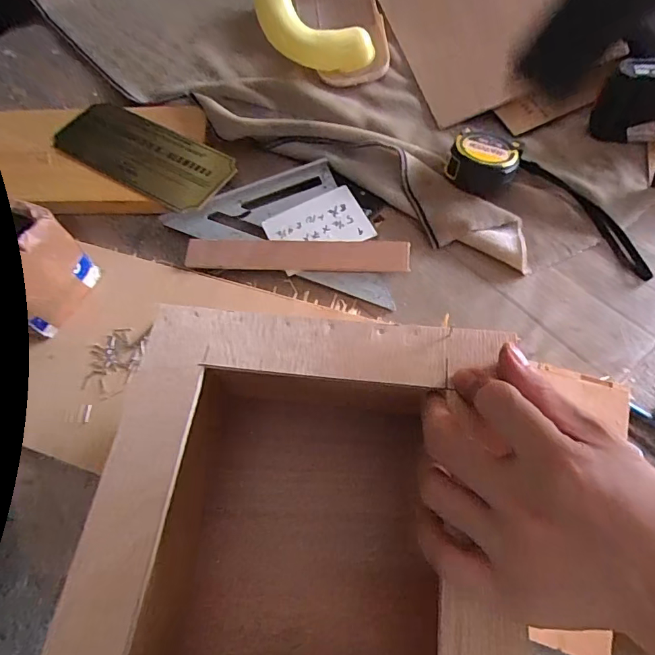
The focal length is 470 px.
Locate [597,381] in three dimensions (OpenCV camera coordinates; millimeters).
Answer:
(213, 42, 370)

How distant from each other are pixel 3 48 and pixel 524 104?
718mm

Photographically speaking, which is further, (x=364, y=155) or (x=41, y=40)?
(x=41, y=40)

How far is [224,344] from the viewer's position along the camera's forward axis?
27.7 centimetres

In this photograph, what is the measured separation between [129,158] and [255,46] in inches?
9.79

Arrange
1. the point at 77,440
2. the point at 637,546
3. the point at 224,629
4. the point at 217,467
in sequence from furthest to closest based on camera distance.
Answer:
the point at 77,440 → the point at 217,467 → the point at 224,629 → the point at 637,546

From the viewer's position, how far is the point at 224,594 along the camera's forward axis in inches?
12.38

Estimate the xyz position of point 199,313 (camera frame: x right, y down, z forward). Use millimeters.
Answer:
(-79, -8, 288)

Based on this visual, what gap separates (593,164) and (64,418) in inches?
22.11

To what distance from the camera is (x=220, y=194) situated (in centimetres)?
48.2

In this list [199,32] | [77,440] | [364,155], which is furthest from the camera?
[199,32]

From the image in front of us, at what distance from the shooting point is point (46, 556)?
350mm

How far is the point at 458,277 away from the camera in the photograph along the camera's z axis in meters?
0.430

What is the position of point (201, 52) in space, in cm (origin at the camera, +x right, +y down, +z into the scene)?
(-17.0, -36.9, 63.0)

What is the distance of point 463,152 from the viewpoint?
45.1 centimetres

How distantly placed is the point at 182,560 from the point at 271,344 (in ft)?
0.559

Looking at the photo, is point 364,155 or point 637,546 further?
point 364,155

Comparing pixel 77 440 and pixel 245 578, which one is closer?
pixel 245 578

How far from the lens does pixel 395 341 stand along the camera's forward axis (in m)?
0.270

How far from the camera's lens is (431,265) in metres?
0.437

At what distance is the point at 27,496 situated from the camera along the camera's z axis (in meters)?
0.373

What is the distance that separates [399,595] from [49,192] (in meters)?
0.516

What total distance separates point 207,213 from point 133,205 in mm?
83
